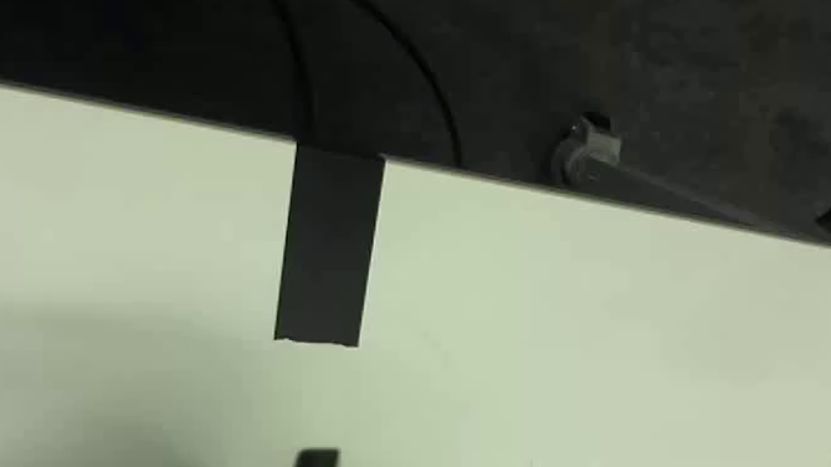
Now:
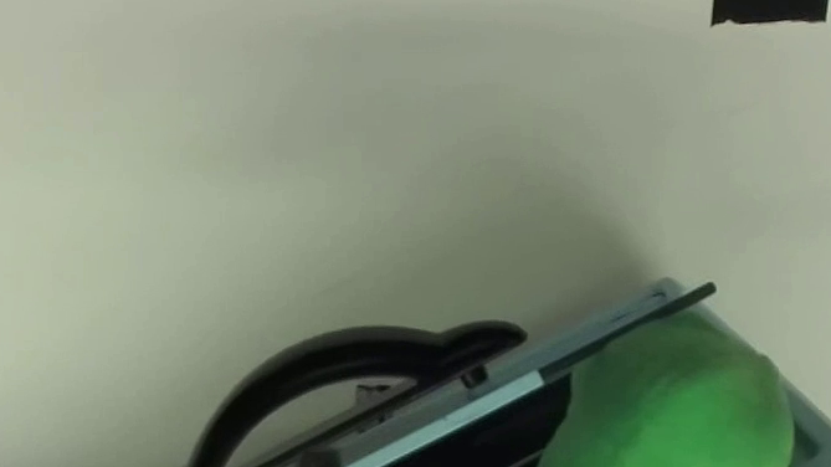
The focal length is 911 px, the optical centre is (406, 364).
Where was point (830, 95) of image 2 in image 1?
[362, 395]
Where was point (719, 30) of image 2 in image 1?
[279, 344]
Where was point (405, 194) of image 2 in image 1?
[26, 432]
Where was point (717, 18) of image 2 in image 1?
[278, 334]
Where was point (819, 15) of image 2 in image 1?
[353, 342]
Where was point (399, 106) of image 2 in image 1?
[24, 369]
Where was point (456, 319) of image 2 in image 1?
out of view
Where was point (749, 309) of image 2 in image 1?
out of view
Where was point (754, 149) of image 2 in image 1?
[306, 427]
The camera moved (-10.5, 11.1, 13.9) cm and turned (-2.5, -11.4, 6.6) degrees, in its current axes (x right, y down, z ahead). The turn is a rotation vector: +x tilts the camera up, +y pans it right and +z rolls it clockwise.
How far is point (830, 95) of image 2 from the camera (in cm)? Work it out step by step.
In image 1: (362, 395)
Lens distortion: small
With the camera's turn undone = (362, 395) rotated by (2.5, 11.4, -6.6) degrees = (546, 350)
Disparity in x = 546 - 830 = -284 px
Pixels from centre = 546 - 406 = 140 px
Depth = (focal length * move right - pixels from centre * move ahead) / disparity = (911 * (-10.5) - 140 * 13.9) / (-284) = (-9565.5 - 1946) / (-284) = -11511.5 / (-284) = 40.5 cm
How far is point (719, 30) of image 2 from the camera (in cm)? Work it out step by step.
In image 1: (279, 344)
Lens distortion: small
With the camera's turn undone = (279, 344) rotated by (2.5, 11.4, -6.6) degrees = (457, 309)
Disparity in y = 309 - 30 = 279 px
Pixels from centre = 309 - 364 = -55 px
Depth = (focal length * move down - pixels from centre * move ahead) / disparity = (911 * 11.1 - (-55) * 13.9) / 279 = (10112.1 - (-764.5)) / 279 = 10876.6 / 279 = 39.0 cm
